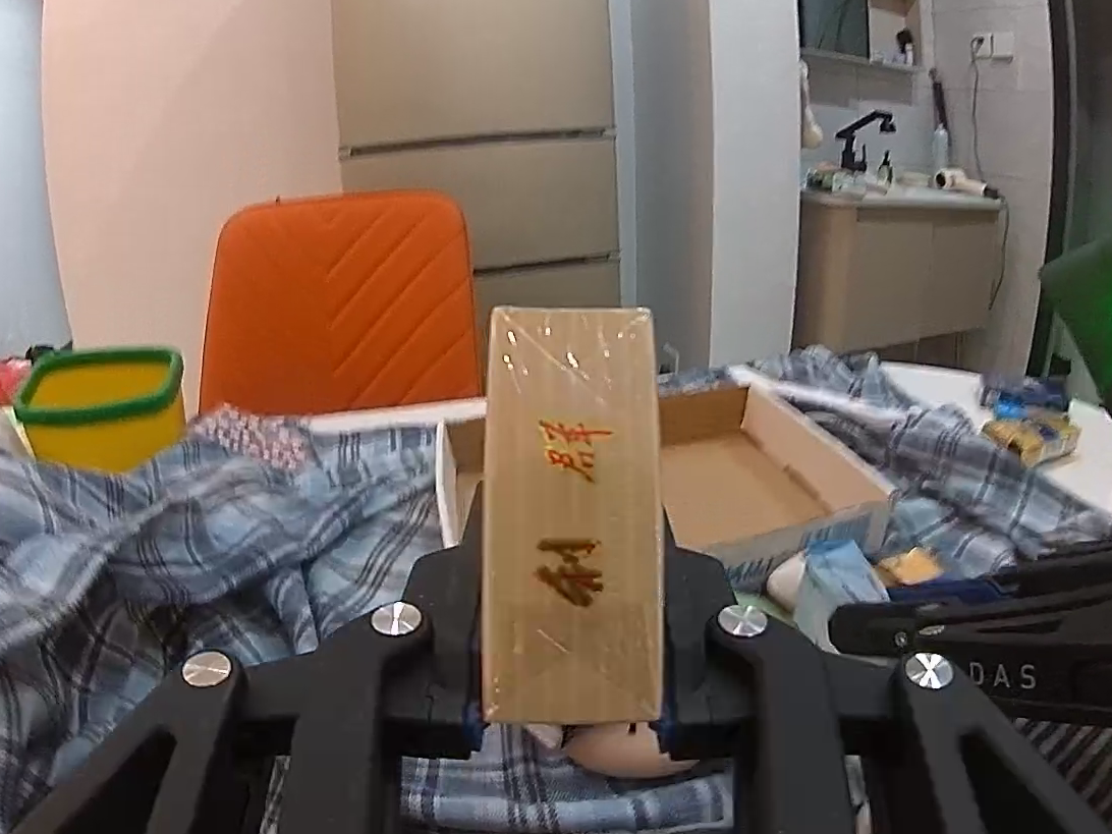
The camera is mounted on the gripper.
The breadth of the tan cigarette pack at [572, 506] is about 2.5cm.
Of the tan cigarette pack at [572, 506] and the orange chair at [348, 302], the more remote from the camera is the orange chair.
